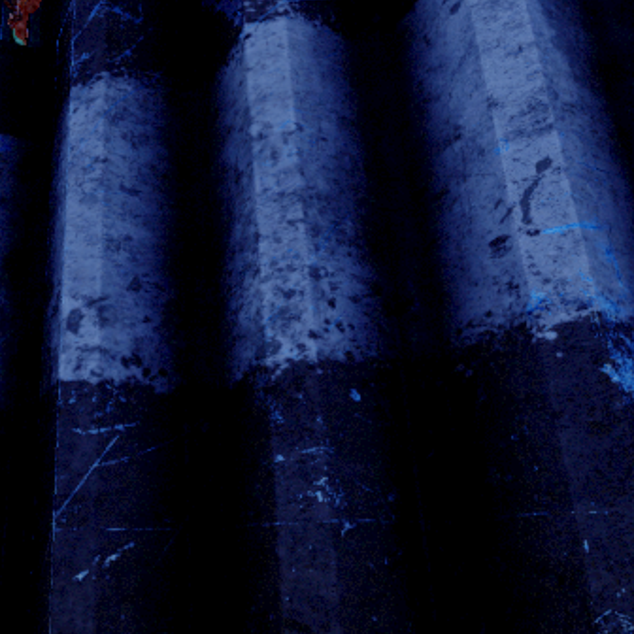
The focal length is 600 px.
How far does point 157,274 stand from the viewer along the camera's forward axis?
149 cm

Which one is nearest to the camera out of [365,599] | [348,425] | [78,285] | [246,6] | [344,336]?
[365,599]

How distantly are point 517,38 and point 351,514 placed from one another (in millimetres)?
1031

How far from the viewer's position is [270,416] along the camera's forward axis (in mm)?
1206

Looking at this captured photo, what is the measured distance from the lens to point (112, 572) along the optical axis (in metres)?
1.17

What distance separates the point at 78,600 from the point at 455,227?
1115 mm

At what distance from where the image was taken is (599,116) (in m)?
1.42

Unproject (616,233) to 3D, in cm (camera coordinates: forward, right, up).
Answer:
(129, 55, 15)

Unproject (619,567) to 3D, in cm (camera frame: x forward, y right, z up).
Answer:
(102, 46, -40)

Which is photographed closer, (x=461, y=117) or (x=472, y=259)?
(x=472, y=259)

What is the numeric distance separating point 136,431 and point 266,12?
1080 millimetres

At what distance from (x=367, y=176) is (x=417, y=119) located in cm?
17

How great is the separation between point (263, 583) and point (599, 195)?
0.99 m

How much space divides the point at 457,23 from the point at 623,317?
2.44ft

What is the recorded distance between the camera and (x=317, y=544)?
1.10 m

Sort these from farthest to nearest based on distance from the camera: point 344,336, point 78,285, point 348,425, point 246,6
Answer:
point 246,6 > point 78,285 > point 344,336 > point 348,425

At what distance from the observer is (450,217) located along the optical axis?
139cm

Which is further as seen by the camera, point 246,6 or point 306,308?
point 246,6

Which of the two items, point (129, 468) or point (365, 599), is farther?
point (129, 468)

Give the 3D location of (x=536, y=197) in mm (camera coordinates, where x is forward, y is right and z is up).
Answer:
(1274, 398, 217)

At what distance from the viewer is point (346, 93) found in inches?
62.2

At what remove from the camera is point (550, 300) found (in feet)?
3.93

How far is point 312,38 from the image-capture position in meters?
1.59
